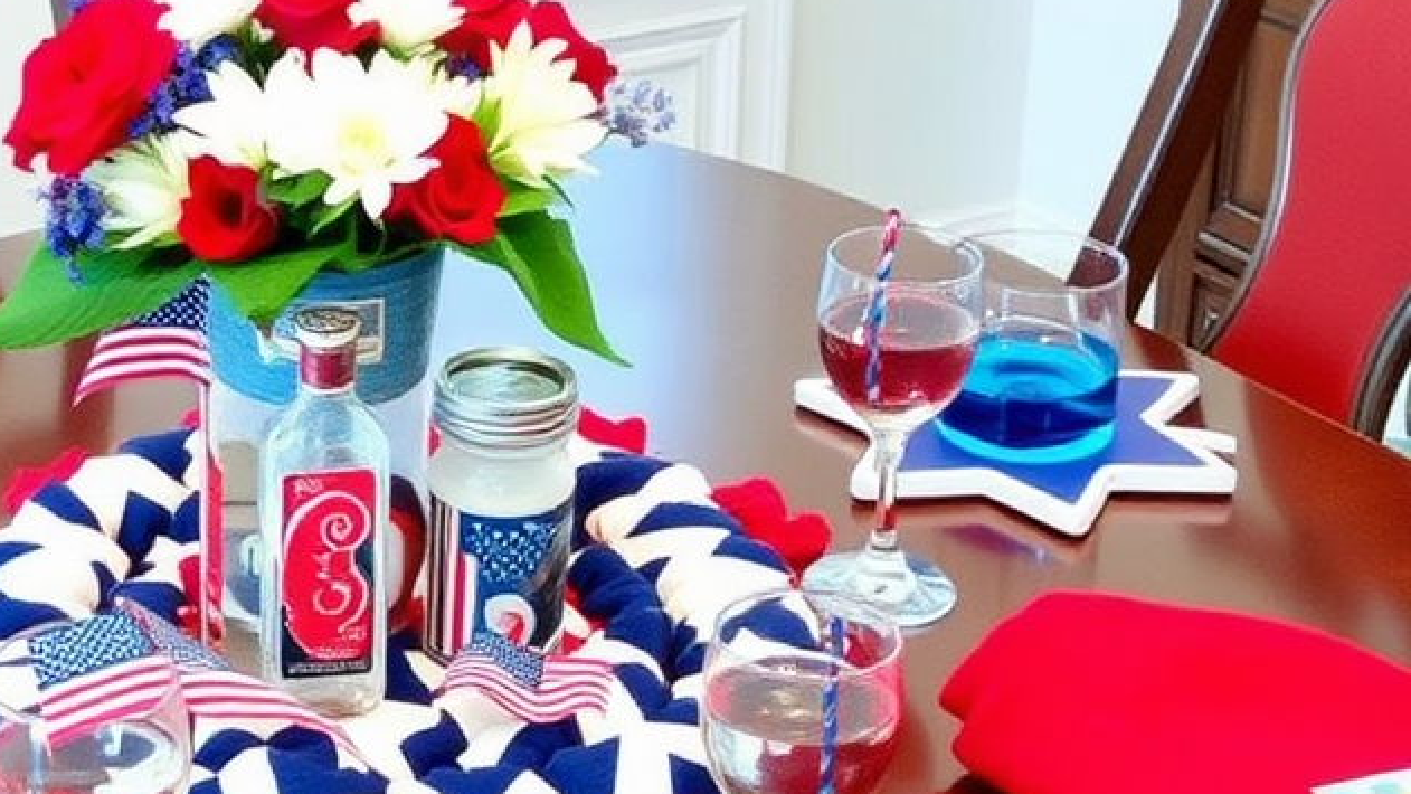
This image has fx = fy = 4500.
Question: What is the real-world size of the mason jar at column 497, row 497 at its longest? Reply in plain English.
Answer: The object referred to as the mason jar at column 497, row 497 is roughly 11 cm long.

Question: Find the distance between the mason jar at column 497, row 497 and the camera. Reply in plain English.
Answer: In camera coordinates, the mason jar at column 497, row 497 has a depth of 168 cm.

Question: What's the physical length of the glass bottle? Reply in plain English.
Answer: Measured along its longest side, the glass bottle is about 15 cm.

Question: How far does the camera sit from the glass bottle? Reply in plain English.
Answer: By my estimate, the glass bottle is 164 cm from the camera.

